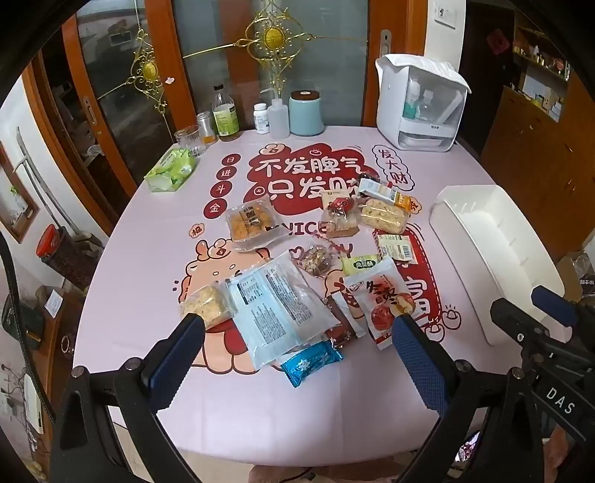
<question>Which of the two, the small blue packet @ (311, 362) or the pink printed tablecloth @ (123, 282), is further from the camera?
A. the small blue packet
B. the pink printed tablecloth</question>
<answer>B.</answer>
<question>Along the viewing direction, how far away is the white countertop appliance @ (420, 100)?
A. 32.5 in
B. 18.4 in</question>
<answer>B.</answer>
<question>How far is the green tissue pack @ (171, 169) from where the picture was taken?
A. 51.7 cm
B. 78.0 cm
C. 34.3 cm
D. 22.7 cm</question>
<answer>A.</answer>
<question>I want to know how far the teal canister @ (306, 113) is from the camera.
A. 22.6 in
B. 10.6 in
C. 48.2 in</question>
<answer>A.</answer>
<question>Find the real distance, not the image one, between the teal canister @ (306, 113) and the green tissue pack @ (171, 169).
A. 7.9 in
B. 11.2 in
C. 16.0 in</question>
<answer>C.</answer>
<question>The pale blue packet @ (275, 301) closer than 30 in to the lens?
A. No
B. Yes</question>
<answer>B.</answer>
